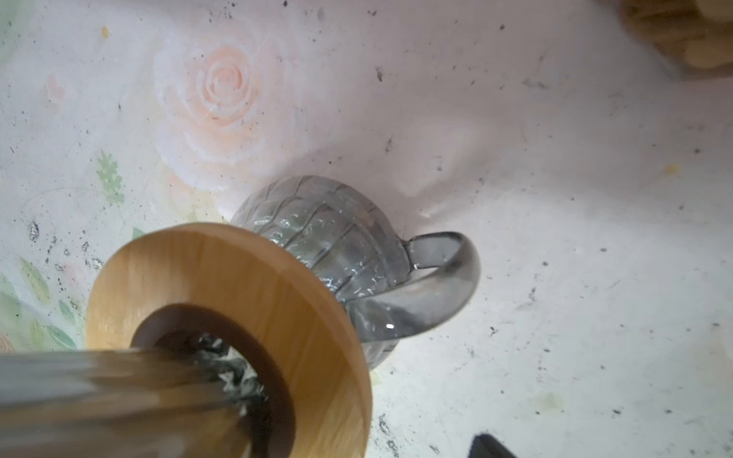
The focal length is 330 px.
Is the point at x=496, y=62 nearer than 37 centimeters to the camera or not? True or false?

True.

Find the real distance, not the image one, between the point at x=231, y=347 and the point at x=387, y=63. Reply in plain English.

The real-world distance between the point at x=231, y=347 and the point at x=387, y=63 is approximately 14.2 centimeters.

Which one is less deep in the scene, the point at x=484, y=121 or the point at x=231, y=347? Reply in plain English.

Comparing how far the point at x=484, y=121 and the point at x=231, y=347 are from the camera, the nearer is the point at x=231, y=347.

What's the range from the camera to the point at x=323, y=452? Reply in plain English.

From the viewpoint of this photo, the point at x=323, y=452 is 8.3 centimeters away.

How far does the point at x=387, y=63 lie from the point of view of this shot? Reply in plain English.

The point at x=387, y=63 lies at roughly 16.8 centimeters from the camera.

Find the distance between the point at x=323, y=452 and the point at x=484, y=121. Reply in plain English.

In the real scene, the point at x=323, y=452 and the point at x=484, y=121 are separated by 14.7 centimeters, point to point.

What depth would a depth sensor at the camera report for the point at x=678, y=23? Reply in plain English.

The range from the camera to the point at x=678, y=23 is 13.7 centimeters.

